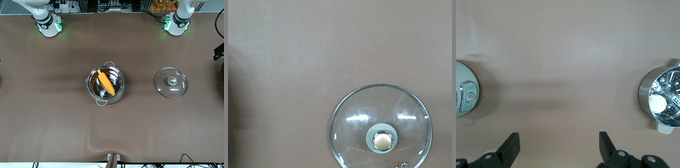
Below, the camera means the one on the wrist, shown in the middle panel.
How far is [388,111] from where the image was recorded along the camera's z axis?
611 millimetres

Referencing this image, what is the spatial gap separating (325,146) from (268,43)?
273mm

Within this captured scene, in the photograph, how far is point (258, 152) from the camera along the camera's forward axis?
2.112ft

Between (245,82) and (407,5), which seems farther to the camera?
(245,82)

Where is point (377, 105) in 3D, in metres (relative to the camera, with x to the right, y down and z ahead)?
(0.088, 0.051, 0.612)

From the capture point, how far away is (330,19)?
0.613 meters

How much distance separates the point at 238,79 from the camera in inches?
25.13

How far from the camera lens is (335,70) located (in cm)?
61.8

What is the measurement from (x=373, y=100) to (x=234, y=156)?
1.215 feet

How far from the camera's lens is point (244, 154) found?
647mm

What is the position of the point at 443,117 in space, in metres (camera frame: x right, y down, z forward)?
(0.243, 0.078, 0.601)

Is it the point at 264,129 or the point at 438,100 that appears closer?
the point at 438,100

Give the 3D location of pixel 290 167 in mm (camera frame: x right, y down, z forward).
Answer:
(-121, 204, 639)

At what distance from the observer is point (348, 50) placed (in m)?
0.613

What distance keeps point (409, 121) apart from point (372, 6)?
0.898 feet

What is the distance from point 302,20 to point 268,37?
87mm

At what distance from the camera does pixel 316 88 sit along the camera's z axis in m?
0.624

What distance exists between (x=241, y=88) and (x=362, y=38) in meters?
0.305

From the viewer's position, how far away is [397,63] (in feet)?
1.985

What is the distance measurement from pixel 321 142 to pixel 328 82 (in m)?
0.145
